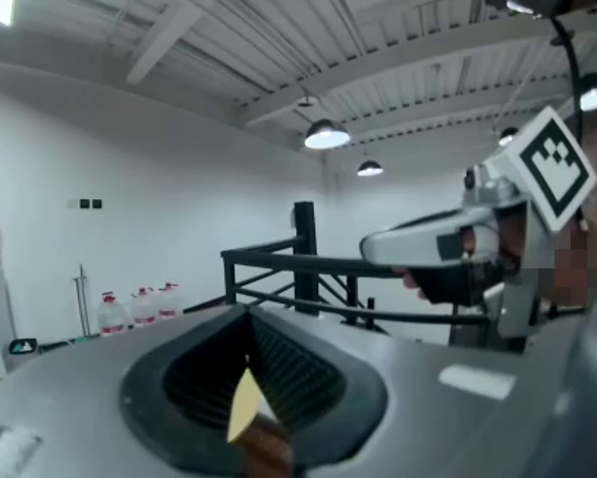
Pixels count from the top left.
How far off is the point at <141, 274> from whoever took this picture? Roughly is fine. 1.8 m
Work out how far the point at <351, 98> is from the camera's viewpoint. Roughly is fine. 3.2 m
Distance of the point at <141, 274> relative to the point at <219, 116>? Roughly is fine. 2.3 m
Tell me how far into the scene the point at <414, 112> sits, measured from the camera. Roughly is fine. 3.5 m
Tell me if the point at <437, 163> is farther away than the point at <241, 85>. yes
